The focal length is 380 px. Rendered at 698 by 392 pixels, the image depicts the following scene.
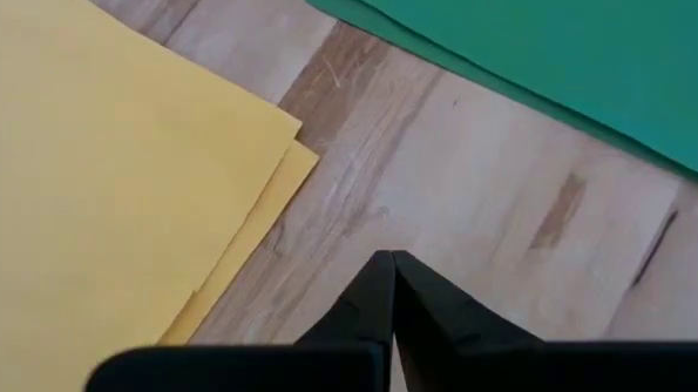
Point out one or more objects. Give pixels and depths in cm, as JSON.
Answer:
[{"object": "yellow paper", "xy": [113, 190], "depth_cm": 18.0}, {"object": "green sheet", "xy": [570, 71], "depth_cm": 18.2}]

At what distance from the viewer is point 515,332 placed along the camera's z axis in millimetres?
61

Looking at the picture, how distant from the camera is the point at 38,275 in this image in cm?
17.4

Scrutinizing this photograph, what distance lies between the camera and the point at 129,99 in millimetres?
190

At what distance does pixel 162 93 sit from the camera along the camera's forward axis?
0.190 metres

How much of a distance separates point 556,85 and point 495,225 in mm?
76

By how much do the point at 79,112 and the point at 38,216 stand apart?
53mm

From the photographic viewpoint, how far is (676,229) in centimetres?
16.7

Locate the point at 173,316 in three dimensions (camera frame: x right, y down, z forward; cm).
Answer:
(-7.8, 5.3, 16.9)

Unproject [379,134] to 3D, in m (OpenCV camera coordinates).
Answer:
(0.015, -0.029, 0.183)

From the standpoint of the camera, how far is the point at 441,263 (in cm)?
16.8

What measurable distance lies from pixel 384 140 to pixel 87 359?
0.164 m

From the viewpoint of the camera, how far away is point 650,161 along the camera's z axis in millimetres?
172

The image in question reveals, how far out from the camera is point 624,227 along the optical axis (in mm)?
168

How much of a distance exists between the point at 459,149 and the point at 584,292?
0.279ft
